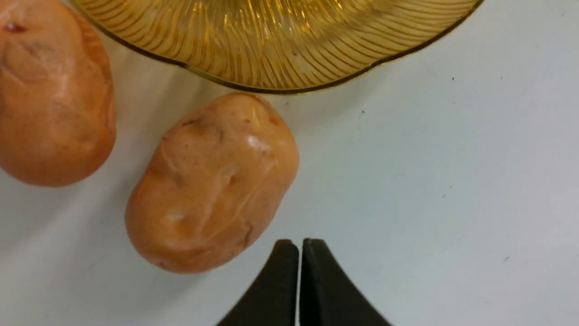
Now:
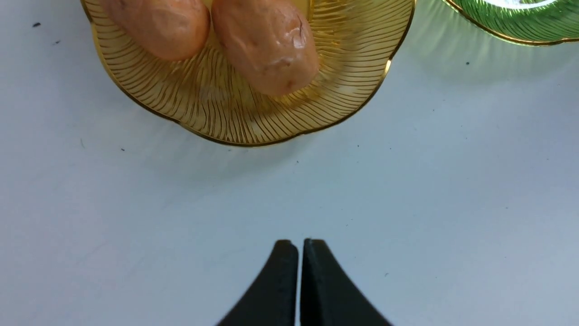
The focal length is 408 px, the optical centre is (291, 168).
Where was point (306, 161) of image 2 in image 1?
[377, 109]
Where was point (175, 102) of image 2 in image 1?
[177, 36]
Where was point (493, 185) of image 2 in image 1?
out of view
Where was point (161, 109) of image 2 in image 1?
[157, 49]
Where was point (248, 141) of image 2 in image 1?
[296, 85]
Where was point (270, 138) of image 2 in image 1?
[330, 77]
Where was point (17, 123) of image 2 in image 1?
out of view
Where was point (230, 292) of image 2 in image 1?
hidden
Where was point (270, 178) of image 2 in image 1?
[327, 139]
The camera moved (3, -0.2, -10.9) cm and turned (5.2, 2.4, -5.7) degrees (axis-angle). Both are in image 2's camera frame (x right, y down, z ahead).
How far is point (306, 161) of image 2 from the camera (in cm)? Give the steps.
In image 1: (377, 109)
Lens distortion: small
Without the rotation = (377, 109) rotated by (-5.2, -2.4, 5.7) degrees = (362, 155)
Parallax in x = 362 - 306 = 56 px
Pixels from centre = 362 - 291 = 71 px
Depth = (focal length * move right - pixels from centre * move ahead) / parallax = (408 * 3 - 71 * (-10.9)) / 56 = (1224 - (-773.9)) / 56 = 1997.9 / 56 = 35.7 cm
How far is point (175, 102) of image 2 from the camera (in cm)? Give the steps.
In image 1: (177, 36)
Lens distortion: small
Without the rotation = (177, 36) rotated by (-5.2, -2.4, 5.7) degrees = (173, 63)
Parallax in y = 63 - 102 = -39 px
Pixels from centre = 63 - 168 = -105 px
Depth = (focal length * move down - pixels from centre * move ahead) / parallax = (408 * (-0.2) - (-105) * (-10.9)) / (-39) = (-81.6 - 1144.5) / (-39) = -1226.1 / (-39) = 31.4 cm
